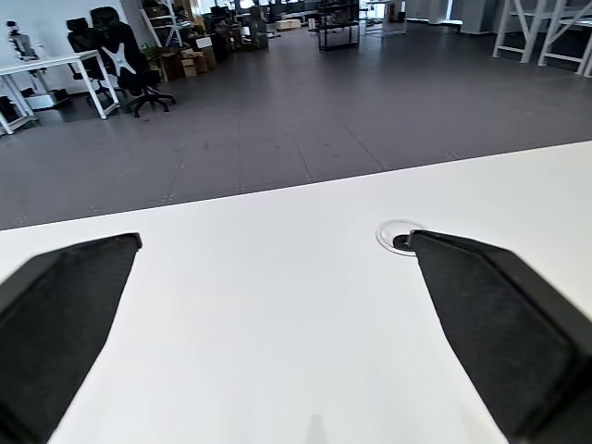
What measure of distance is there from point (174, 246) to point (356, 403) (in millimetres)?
279

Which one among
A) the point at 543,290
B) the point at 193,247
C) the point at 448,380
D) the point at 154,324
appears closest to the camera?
the point at 543,290

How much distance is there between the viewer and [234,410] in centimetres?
20.1

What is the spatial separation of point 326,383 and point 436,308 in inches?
5.99

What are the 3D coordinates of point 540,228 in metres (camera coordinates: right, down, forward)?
(0.279, -0.008, 0.320)

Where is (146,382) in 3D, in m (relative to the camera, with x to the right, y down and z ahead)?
(-0.119, 0.118, 0.223)

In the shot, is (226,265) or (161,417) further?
(226,265)

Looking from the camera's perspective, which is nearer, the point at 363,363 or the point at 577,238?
the point at 363,363

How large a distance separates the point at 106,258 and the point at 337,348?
0.190 metres

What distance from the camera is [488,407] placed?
6.3 cm

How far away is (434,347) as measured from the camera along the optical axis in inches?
8.66

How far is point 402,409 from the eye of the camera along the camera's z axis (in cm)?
18.8

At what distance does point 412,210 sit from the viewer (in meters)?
0.371

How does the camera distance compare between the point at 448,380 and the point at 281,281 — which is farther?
the point at 281,281

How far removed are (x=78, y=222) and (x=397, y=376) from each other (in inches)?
19.52

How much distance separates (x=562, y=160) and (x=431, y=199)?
0.243 m

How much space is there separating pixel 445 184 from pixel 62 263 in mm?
451

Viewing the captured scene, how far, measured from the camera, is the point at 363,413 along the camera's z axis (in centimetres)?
18.9

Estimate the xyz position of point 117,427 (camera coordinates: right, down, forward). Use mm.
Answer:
(-128, 138, 199)

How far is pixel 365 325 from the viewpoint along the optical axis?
242 millimetres

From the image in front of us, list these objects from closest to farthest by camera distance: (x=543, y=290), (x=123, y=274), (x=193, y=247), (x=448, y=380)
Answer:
(x=543, y=290), (x=123, y=274), (x=448, y=380), (x=193, y=247)

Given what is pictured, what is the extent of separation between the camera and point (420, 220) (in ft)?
1.157

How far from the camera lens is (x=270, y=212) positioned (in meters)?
0.400
